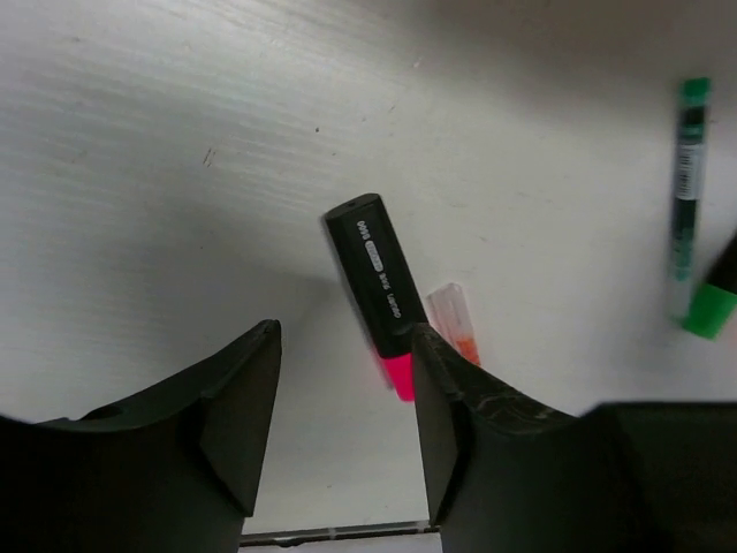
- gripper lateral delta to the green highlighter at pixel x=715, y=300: Right: 22.2 cm.
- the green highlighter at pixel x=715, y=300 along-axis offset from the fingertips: 8.4 cm.
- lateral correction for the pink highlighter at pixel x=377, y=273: Right.
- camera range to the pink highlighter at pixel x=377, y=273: 18.6 cm.
